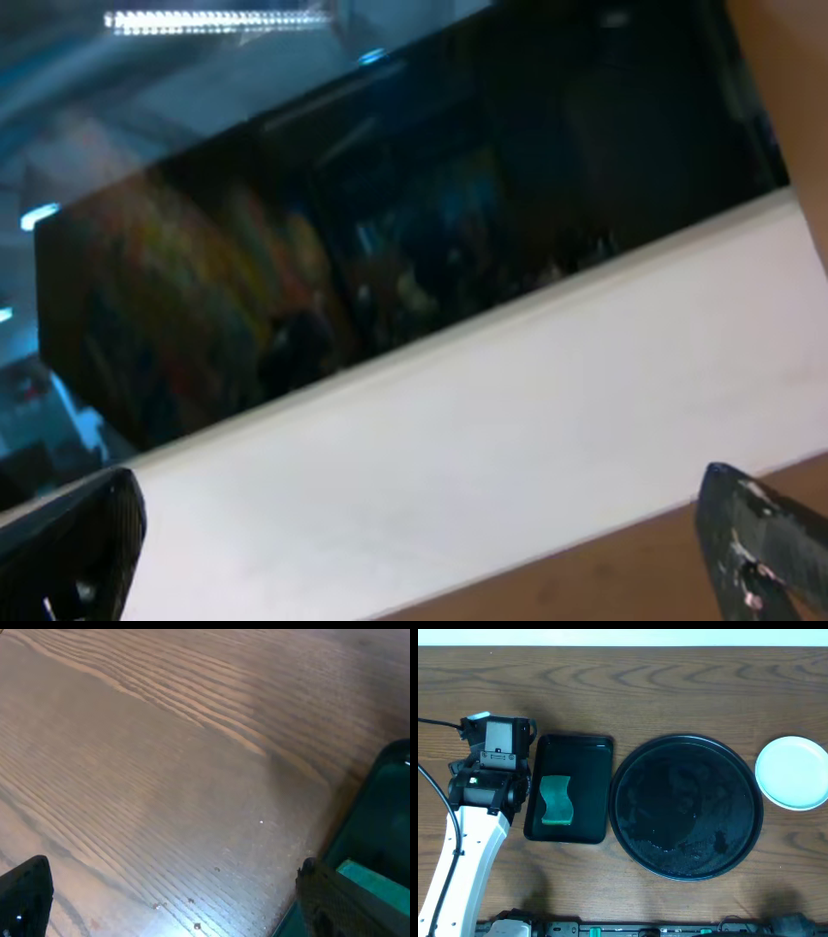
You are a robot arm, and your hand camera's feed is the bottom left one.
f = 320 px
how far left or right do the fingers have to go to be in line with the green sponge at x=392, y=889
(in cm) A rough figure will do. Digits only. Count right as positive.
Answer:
+16
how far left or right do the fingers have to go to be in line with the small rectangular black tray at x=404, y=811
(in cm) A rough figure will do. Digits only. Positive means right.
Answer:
+19
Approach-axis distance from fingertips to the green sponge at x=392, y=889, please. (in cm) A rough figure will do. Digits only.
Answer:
9
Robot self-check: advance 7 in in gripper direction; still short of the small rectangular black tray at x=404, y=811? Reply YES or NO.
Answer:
NO
